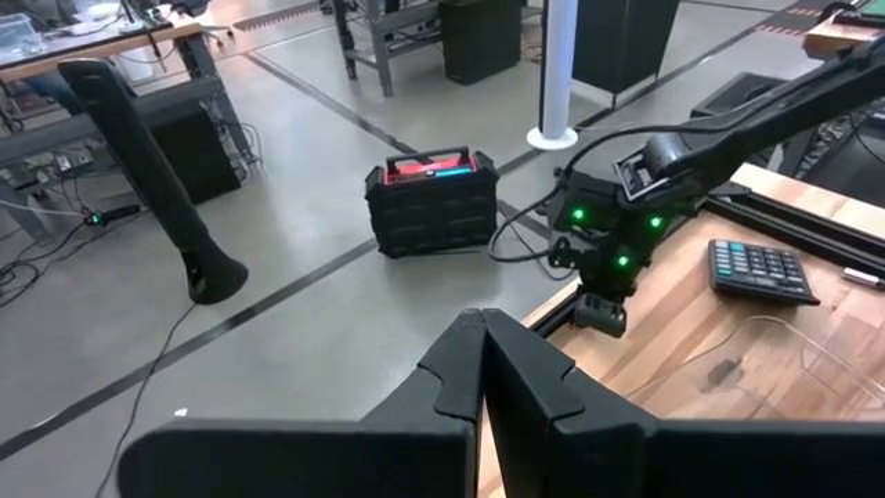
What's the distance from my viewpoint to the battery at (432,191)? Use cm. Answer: Depth: 193.5 cm.
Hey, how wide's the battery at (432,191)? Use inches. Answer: I'd say 22.0 in.
